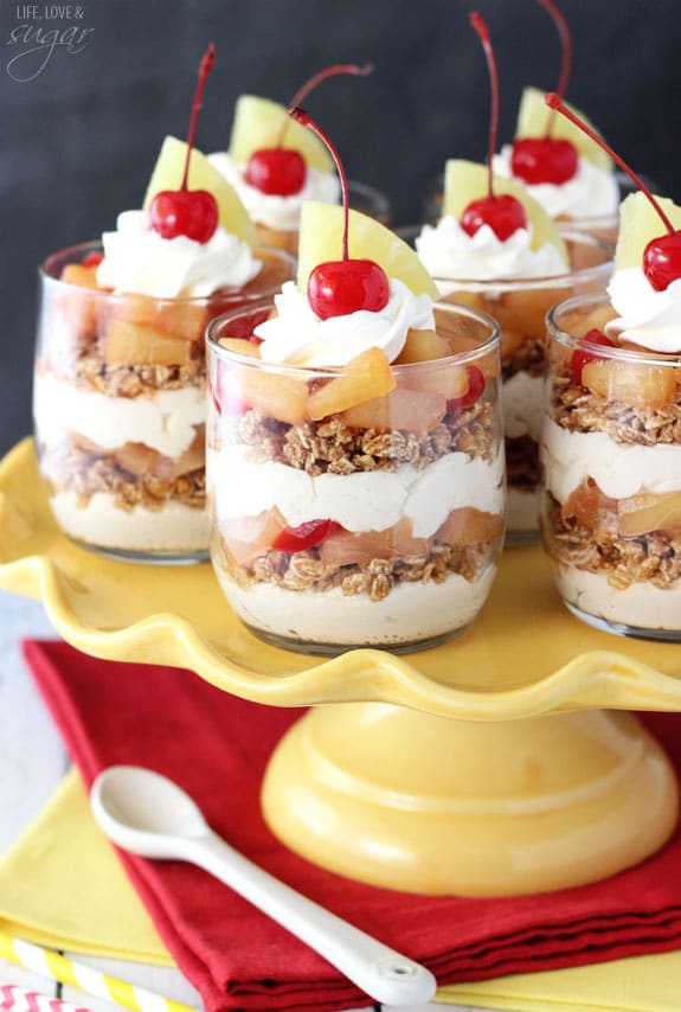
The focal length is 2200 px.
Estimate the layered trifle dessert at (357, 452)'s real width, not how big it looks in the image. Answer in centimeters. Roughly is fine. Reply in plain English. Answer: Just about 7 centimeters.
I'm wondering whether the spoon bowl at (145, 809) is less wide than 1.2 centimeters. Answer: nope
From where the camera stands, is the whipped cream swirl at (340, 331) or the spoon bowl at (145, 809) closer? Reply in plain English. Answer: The whipped cream swirl is in front.
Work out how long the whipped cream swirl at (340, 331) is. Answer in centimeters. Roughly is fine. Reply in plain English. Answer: Maybe 4 centimeters.
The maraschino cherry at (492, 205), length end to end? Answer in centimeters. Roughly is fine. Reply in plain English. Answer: I'd guess 6 centimeters.
